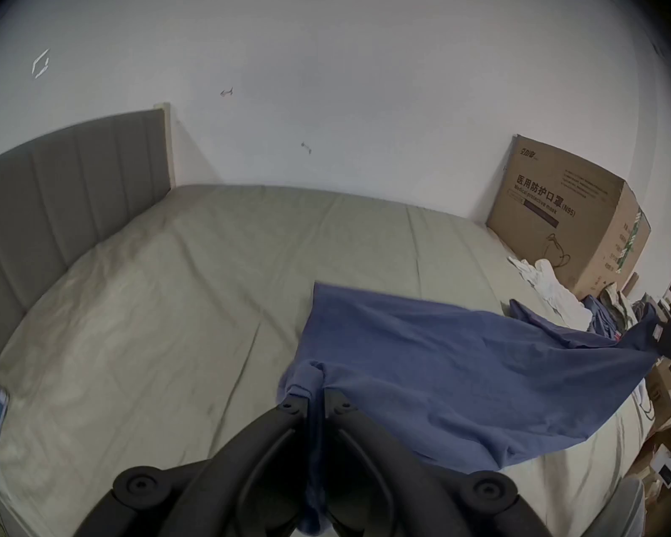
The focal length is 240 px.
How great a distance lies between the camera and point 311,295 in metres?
0.416

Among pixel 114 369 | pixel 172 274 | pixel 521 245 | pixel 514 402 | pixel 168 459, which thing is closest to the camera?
pixel 168 459

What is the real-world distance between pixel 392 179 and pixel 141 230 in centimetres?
95.0

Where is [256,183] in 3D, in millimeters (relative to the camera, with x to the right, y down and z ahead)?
(-331, -372, 957)

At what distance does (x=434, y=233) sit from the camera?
77.1 centimetres

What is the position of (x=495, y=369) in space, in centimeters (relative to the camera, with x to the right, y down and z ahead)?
(25.9, 15.3, 30.6)

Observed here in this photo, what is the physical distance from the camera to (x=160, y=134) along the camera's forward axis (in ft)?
2.255

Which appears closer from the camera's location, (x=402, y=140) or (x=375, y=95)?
(x=375, y=95)

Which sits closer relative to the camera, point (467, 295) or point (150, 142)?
point (467, 295)

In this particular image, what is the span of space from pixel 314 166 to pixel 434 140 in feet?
1.707

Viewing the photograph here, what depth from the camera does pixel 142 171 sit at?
0.628 meters

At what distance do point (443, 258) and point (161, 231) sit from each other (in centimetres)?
77.2

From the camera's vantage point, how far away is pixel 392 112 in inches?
32.12

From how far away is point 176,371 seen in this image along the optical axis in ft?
0.805

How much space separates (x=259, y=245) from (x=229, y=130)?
0.638 m

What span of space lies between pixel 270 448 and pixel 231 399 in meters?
0.226

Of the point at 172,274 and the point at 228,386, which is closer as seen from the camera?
the point at 228,386

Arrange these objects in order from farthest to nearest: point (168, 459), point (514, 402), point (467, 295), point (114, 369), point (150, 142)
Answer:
point (150, 142) > point (467, 295) > point (514, 402) > point (114, 369) > point (168, 459)

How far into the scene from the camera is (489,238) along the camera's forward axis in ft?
2.958

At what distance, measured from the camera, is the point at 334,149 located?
0.901 metres

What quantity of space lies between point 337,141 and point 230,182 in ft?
1.585

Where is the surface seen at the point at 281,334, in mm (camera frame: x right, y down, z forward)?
(-78, 95, 332)

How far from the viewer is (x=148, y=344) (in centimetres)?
26.5
